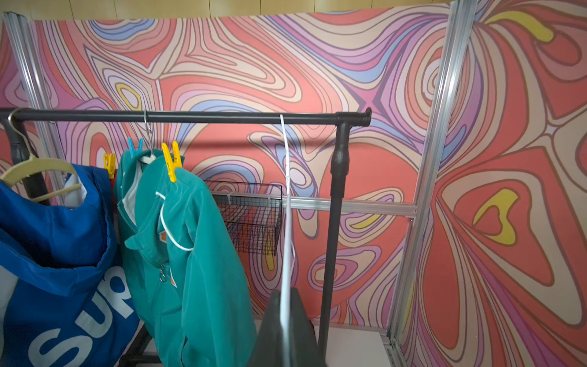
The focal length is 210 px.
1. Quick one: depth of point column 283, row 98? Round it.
24 in
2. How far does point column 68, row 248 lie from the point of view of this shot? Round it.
14 in
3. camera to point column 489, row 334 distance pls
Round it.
15 in
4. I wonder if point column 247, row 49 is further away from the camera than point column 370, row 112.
Yep
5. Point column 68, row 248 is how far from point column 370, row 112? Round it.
22 in
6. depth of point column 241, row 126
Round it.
26 in
